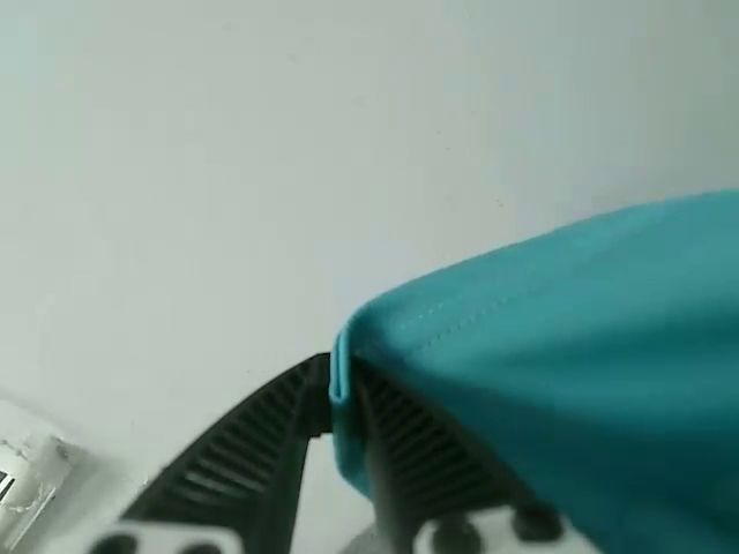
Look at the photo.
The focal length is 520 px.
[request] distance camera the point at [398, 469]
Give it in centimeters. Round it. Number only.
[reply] 9
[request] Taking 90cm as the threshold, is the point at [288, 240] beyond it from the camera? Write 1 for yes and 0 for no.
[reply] 0
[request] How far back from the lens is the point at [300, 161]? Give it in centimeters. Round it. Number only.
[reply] 35
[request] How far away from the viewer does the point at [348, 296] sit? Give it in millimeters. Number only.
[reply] 383
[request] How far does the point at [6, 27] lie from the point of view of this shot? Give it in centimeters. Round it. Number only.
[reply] 31
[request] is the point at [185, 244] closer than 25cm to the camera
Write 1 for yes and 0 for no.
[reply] 0
